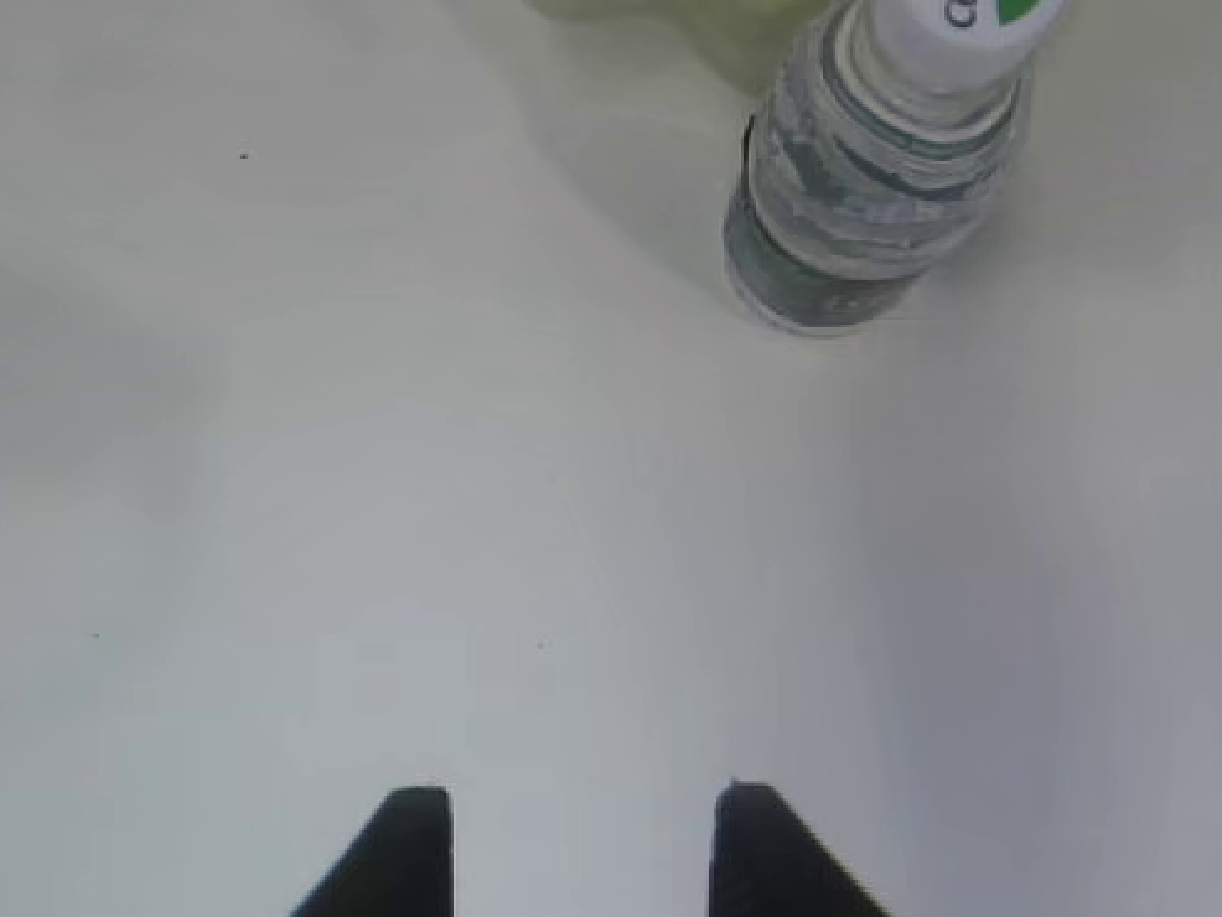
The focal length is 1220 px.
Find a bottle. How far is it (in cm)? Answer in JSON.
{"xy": [883, 142], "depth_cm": 25.0}
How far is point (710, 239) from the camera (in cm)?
38.9
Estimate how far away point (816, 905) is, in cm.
9.3
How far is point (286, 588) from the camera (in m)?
0.396
